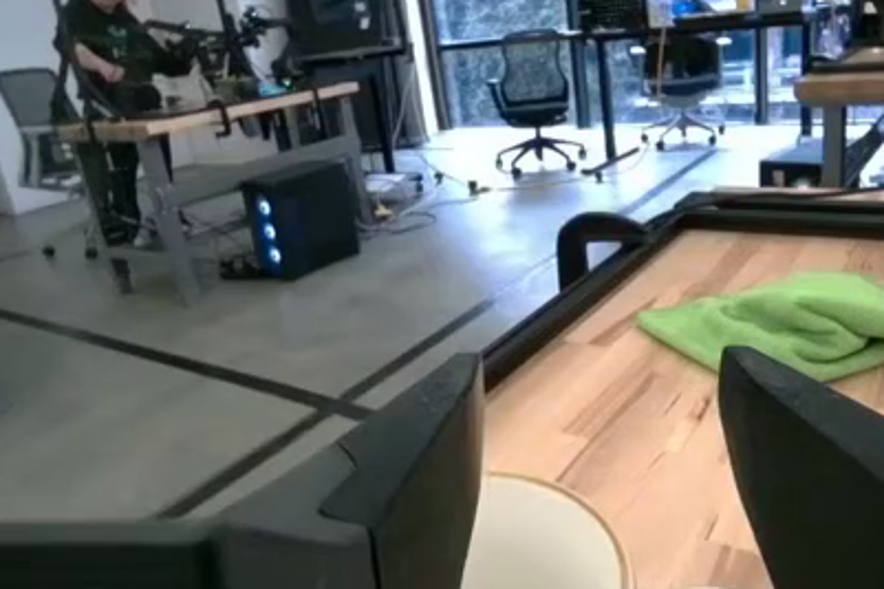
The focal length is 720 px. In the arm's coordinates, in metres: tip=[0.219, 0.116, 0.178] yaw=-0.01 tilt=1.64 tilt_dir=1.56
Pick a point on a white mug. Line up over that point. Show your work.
White mug: at (536, 559)
Where the gripper would land: below the image
Offset right in the image ≈ -0.018 m
Offset up in the image ≈ 0.060 m
Image right, in the arm's axes = (cos(yaw), sin(yaw)) = (cos(-0.01), sin(-0.01)) = (1.000, -0.010)
Image up, in the arm's axes = (-sin(yaw), cos(yaw)) = (0.010, 1.000)
Move = offset right × image right + offset up × image up = -0.018 × (1.000, -0.010) + 0.060 × (0.010, 1.000) = (-0.017, 0.060) m
New position = tip + move = (0.219, 0.116) + (-0.017, 0.060) = (0.202, 0.176) m
Distance to move = √((-0.017)² + 0.060²) = 0.062 m
Lined up before the move (within 0.02 m)? 0.062 ≥ 0.02, so no
